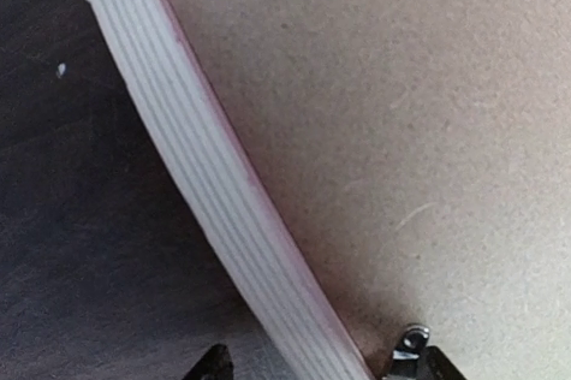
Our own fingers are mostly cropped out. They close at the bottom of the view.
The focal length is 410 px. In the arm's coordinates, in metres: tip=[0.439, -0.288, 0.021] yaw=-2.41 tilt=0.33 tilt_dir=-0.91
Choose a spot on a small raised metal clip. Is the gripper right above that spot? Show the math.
Small raised metal clip: pixel (403, 355)
Spot straight below the gripper: (324, 367)
Offset right in the picture: about 0.020 m
Offset up in the picture: about 0.005 m
Picture right, in the arm's axes = (cos(yaw), sin(yaw)) = (cos(-2.41), sin(-2.41)) = (-0.744, -0.668)
Picture up, in the arm's axes = (-sin(yaw), cos(yaw)) = (0.668, -0.744)
Move = offset right * picture right + offset up * picture up = 0.020 * (-0.744, -0.668) + 0.005 * (0.668, -0.744) = (-0.012, -0.017) m
New position = tip + move = (0.439, -0.288) + (-0.012, -0.017) = (0.427, -0.305) m
Distance to move = sqrt((-0.012)^2 + (-0.017)^2) = 0.021 m
Lined up (within 0.02 m)? 0.021 >= 0.02, so no
